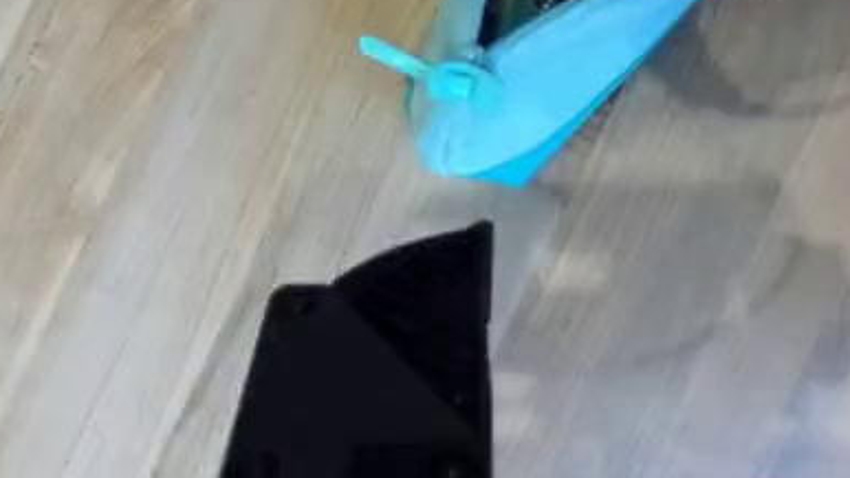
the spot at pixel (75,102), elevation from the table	0.000 m
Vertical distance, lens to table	0.409 m
